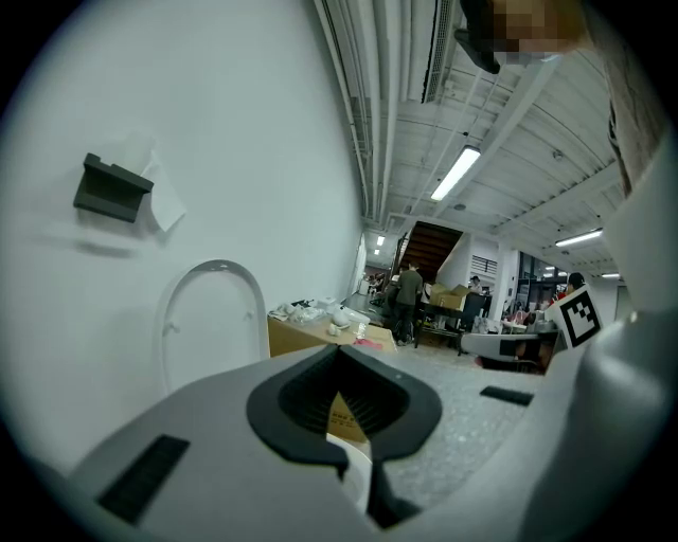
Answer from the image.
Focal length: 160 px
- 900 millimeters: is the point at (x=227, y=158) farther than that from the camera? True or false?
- false
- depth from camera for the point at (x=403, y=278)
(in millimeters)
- approximately 2730 millimeters
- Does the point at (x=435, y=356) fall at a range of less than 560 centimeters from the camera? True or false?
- true
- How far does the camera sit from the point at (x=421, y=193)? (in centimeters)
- approximately 240.9 centimeters
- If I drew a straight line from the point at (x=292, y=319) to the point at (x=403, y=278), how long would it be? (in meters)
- approximately 2.281 meters
